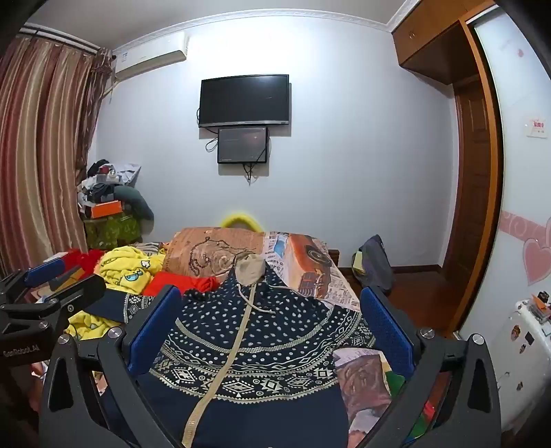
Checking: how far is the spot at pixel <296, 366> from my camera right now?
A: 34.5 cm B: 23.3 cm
A
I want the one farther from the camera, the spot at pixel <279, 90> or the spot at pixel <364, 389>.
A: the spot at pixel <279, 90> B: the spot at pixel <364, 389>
A
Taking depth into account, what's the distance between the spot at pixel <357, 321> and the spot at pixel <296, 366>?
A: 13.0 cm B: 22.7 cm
B
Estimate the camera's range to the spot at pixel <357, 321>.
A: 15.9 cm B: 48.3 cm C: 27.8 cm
B
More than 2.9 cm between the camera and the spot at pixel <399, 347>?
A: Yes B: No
A
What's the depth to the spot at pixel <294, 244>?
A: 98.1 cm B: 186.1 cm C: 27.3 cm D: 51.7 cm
A
